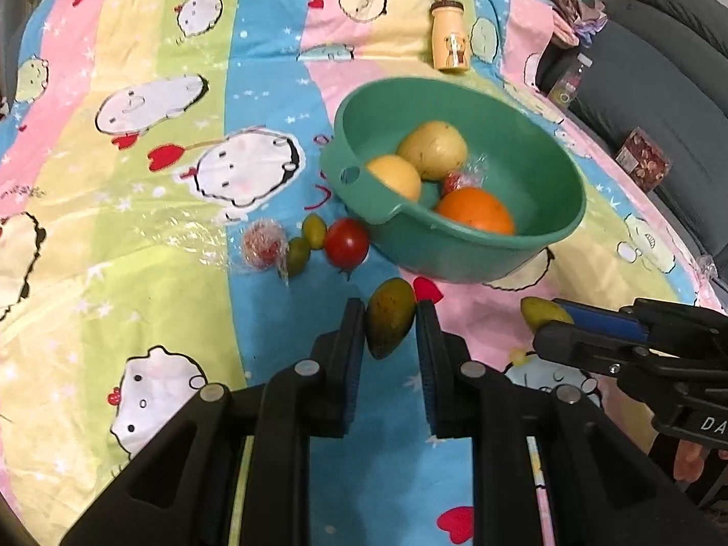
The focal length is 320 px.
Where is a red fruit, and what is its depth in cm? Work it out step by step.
Pixel: (346, 238)
Edges: (325, 233), (367, 254)
Apparent size = sqrt((367 - 325)**2 + (254 - 233)**2) = 47 px
True size ~ 3.1 cm
Distance = focal length * true size / apparent size = 320 * 3.1 / 47 = 21.1 cm
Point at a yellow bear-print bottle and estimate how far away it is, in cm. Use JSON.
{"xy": [451, 55], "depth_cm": 48.7}
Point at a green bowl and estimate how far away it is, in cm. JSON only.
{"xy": [531, 173], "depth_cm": 29.4}
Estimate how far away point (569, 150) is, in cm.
47.2
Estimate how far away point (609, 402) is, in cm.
17.9
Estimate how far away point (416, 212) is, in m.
0.162
